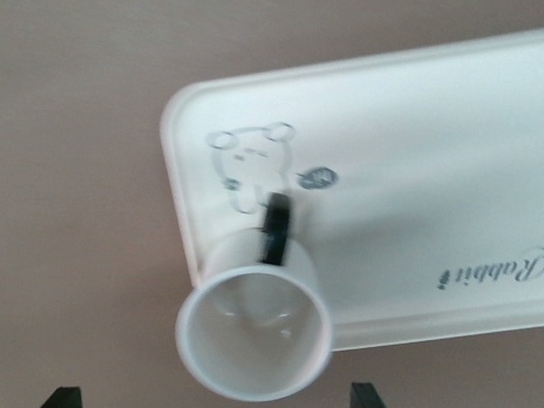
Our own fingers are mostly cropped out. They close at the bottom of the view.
how far should the hand go to the side and up or down to be in front of the black loop handle located at (x=279, y=205)
No need to be exact.
right by 3 centimeters, then up by 6 centimeters
Must the end effector translate rightward to align with the cup located at (x=252, y=324)?
yes
How far forward along the gripper's pointing direction does the cup located at (x=252, y=324) sit relative to the gripper's fingertips? No need to be exact.
20 centimeters
Advance the TCP 8 centimeters along its approach direction: would it remain short of the black loop handle located at (x=279, y=205)?
yes
